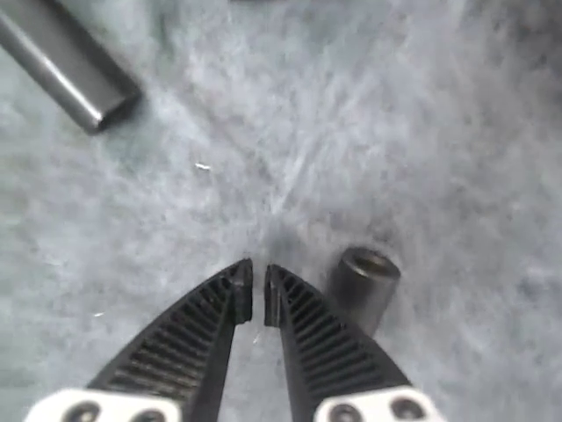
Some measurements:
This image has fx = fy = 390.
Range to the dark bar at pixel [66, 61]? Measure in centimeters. about 9.8 cm
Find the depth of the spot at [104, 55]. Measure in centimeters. about 10.3 cm
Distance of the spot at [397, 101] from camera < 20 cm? yes
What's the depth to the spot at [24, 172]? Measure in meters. about 0.115 m
